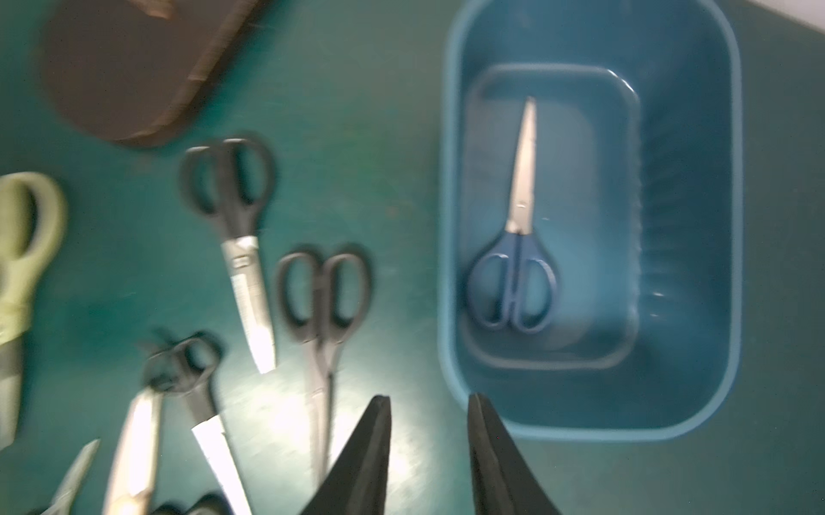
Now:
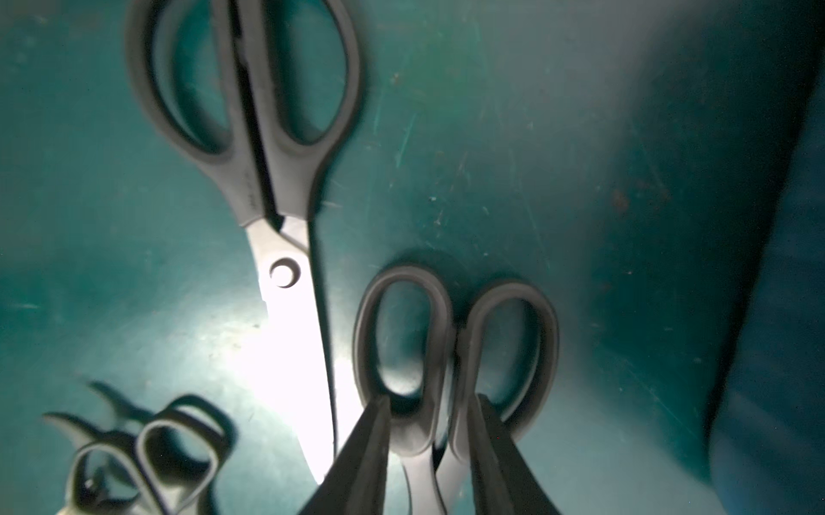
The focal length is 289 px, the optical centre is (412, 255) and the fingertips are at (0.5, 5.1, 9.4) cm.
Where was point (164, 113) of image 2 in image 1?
[193, 200]
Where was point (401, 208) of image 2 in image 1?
[295, 227]
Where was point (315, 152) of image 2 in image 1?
[254, 207]
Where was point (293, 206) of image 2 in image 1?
[246, 230]
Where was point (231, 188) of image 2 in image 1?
[219, 226]
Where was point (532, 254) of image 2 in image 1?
[356, 239]
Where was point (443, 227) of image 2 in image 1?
[314, 232]
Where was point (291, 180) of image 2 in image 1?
[245, 220]
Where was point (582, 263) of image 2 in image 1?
[380, 241]
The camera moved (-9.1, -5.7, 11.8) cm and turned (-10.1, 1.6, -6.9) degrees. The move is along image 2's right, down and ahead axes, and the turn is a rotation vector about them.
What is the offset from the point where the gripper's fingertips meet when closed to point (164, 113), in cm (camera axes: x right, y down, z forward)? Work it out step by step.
Same point in image 1: (193, 200)
Lens distortion: small
Corrected for the turn = (193, 200) rotated by (10.1, -1.6, 6.9) degrees = (178, 114)
Parallax in x = 178 - 164 = 14 px
Pixels from centre = 178 - 412 = -234 px
Depth = (focal length × move right - pixels from centre × move ahead) / parallax = (289 × (-9.1) - (-234) × 11.8) / 14 = (-2629.9 - (-2761.2)) / 14 = 131.3 / 14 = 9.4 cm
Right of the camera ≈ -8.1 cm
Down from the camera ≈ -4.2 cm
Offset = (right, down, depth) - fingertips = (-8.1, -4.2, 9.4) - (0.5, 5.1, 9.4) = (-8.6, -9.3, 0.0) cm
Between the fingers? no
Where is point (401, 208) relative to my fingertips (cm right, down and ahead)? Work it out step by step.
Same point in image 1: (295, 227)
Lens distortion: small
Corrected for the turn = (295, 227) rotated by (10.1, -1.6, 6.9) degrees = (288, 158)
Parallax in x = 288 - 401 = -113 px
Pixels from centre = 288 - 412 = -124 px
Depth = (focal length × move right - pixels from centre × move ahead) / parallax = (289 × (-9.1) - (-124) × 11.8) / (-113) = (-2629.9 - (-1463.2)) / (-113) = -1166.7 / (-113) = 10.3 cm
Right of the camera = (x - centre x) × depth / focal length = (401 - 412) × 10.3 / 289 = -0.4 cm
Down from the camera = (y - centre y) × depth / focal length = (208 - 255) × 10.3 / 289 = -1.7 cm
Offset = (right, down, depth) - fingertips = (-0.4, -1.7, 10.3) - (0.5, 5.1, 9.4) = (-0.9, -6.8, 0.9) cm
Between the fingers? no
